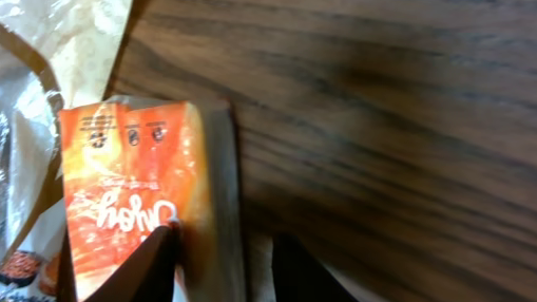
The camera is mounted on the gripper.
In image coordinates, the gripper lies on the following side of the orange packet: right.
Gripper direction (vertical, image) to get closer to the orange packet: up.
